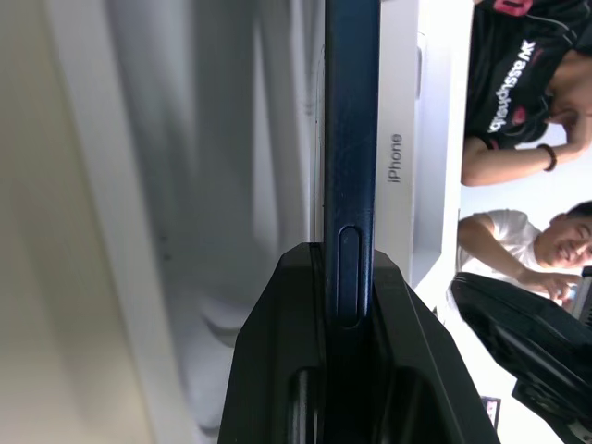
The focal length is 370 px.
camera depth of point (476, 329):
152 mm
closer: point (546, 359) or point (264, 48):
point (264, 48)
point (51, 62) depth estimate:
70 mm
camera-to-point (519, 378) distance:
147 mm
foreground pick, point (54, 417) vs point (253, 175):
point (54, 417)
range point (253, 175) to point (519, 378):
134 mm
